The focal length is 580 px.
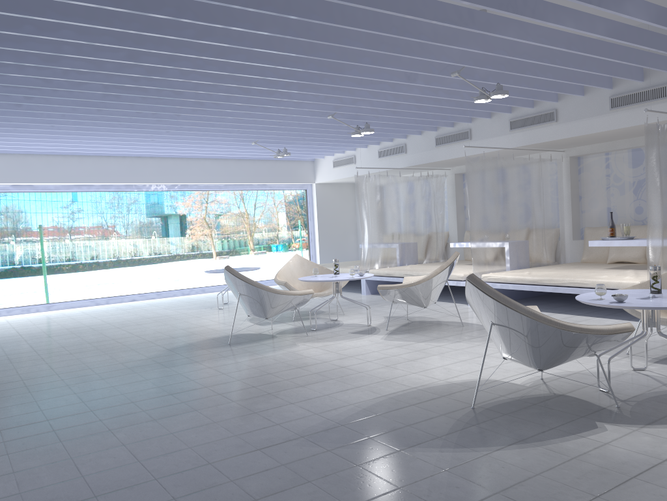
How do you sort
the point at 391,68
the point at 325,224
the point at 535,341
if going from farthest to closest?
the point at 325,224, the point at 391,68, the point at 535,341

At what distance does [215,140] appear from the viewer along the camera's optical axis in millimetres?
8692

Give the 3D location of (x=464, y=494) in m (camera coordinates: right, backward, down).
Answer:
(0.50, -2.23, 0.94)

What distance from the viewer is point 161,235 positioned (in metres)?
11.8

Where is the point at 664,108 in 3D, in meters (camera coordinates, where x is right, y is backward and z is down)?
(3.49, -6.09, -1.49)

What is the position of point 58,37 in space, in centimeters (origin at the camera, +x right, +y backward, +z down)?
(-189, -396, -146)

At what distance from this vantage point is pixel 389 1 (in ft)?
12.5

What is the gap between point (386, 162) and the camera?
9.89 metres

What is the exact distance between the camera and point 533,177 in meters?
7.83

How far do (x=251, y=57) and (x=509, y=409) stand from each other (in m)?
3.37

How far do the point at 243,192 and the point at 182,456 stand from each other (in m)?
10.4

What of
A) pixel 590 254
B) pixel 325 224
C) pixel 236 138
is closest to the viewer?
pixel 590 254

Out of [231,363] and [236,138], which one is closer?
[231,363]

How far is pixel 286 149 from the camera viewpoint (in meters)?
9.03

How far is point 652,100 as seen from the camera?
6171mm

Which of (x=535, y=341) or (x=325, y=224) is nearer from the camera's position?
(x=535, y=341)

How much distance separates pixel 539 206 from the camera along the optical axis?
7922mm

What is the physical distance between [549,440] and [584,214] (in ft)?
20.4

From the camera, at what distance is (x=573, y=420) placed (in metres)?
2.97

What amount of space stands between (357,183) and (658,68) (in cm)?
435

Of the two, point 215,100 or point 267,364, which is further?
point 215,100

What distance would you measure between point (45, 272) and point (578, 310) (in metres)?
9.03

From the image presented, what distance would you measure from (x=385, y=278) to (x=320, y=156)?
12.6ft
